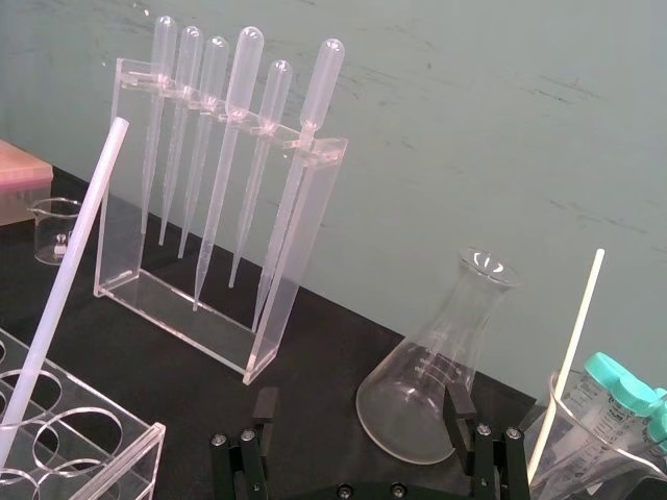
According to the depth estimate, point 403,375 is 28 cm from the camera.
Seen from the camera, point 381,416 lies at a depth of 29 cm.
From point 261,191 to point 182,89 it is 47 cm.
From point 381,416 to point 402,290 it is 42 cm.
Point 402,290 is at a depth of 70 cm.
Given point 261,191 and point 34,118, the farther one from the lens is point 34,118.
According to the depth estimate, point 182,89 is 27 cm from the camera.
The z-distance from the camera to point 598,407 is 26 cm.
